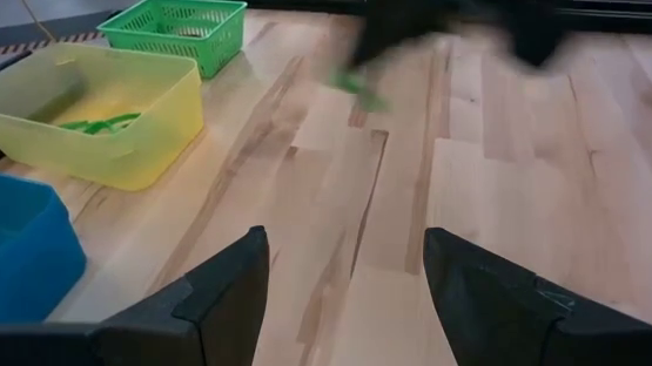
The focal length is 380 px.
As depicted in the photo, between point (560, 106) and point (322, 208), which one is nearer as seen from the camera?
point (322, 208)

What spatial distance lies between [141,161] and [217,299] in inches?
10.85

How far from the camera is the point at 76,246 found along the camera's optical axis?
9.97 inches

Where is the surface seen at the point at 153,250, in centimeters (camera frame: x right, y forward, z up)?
(-12.9, 27.9, -5.0)

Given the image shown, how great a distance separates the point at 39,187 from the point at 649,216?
16.86 inches

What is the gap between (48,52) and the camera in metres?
0.381

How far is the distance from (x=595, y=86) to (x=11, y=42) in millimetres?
3435

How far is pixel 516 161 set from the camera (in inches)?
13.28

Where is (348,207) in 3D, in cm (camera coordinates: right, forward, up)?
(1.7, 30.5, -1.9)

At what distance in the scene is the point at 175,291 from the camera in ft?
0.223

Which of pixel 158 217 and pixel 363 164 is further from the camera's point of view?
pixel 363 164

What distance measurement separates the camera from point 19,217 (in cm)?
26.9

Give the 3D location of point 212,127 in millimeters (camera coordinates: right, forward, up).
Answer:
(-117, 385, 57)

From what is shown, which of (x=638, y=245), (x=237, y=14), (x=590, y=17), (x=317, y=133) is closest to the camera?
(x=638, y=245)

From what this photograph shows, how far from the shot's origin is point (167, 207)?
30.8 centimetres

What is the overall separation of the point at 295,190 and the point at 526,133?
0.227 metres

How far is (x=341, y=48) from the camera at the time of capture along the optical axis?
50.1 centimetres

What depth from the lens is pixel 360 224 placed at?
0.292 m

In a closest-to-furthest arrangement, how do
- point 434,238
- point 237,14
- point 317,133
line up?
1. point 434,238
2. point 317,133
3. point 237,14

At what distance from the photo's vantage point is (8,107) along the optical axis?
1.156 ft

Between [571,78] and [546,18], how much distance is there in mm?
306

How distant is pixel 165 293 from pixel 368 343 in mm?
185
